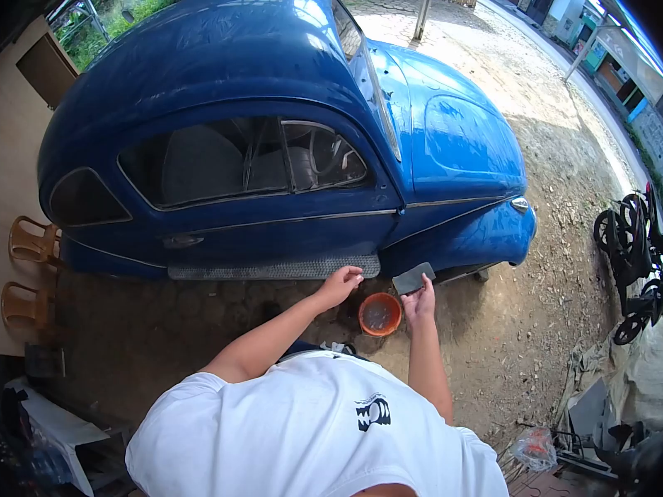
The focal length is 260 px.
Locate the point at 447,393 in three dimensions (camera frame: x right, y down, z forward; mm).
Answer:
(251, 305, 435)

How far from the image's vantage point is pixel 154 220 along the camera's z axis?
0.749 meters

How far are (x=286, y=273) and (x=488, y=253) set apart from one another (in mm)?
1067

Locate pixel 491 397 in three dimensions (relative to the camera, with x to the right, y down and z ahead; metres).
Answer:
(1.172, 1.057, 1.328)

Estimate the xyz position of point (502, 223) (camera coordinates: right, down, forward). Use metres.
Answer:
(0.794, -0.122, 0.982)

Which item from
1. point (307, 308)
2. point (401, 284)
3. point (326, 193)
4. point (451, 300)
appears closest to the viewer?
point (307, 308)

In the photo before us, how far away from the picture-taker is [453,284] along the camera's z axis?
1.574m

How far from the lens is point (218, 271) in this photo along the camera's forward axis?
53.01 inches

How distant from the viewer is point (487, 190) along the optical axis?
0.937 meters

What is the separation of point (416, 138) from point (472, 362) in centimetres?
146.6

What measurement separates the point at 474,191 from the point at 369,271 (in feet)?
2.388

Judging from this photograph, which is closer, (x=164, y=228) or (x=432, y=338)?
(x=432, y=338)

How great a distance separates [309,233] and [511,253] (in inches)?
40.88

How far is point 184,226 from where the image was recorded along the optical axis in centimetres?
82.2

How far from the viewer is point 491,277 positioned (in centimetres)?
160.4

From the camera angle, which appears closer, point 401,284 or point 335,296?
point 335,296

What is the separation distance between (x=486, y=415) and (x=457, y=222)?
4.745 feet

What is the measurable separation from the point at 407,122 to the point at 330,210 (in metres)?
0.451

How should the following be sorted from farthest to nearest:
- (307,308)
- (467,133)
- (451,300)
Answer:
(451,300) > (467,133) > (307,308)

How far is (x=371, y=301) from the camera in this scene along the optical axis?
1.406 meters

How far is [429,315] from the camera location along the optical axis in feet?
1.831

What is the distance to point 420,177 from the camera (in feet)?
2.699
